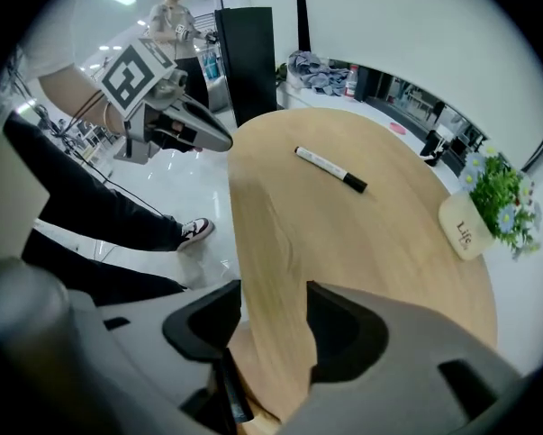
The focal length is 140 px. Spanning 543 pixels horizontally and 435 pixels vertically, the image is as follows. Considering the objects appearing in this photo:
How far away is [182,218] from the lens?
755 mm

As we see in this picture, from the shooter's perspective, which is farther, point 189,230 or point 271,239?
point 189,230

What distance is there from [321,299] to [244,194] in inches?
6.93

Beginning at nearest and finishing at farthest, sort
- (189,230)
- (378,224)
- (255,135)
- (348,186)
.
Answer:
(378,224)
(348,186)
(255,135)
(189,230)

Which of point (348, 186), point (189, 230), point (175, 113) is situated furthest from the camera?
point (189, 230)

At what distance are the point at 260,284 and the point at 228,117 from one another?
1978 mm

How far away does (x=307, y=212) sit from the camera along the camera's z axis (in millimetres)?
185

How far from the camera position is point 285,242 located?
16.6cm

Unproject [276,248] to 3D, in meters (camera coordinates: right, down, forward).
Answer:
(0.007, 0.038, 0.164)

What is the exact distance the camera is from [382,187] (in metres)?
0.198

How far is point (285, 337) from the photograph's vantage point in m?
0.115

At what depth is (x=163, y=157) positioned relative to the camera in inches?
45.17

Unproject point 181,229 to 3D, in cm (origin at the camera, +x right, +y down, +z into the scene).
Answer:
(-43.9, 5.8, 59.3)

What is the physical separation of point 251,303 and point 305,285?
63 mm

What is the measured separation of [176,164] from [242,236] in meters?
1.319

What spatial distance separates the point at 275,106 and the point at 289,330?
4.988 feet

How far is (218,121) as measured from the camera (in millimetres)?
180

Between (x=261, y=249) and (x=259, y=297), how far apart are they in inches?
2.19

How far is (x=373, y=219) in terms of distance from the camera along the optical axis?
17.1cm

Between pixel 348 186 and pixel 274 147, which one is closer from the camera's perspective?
pixel 348 186

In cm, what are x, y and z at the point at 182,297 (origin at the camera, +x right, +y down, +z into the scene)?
(-5.5, 5.0, 6.8)

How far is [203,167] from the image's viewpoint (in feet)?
3.183

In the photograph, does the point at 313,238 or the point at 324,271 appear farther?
the point at 313,238
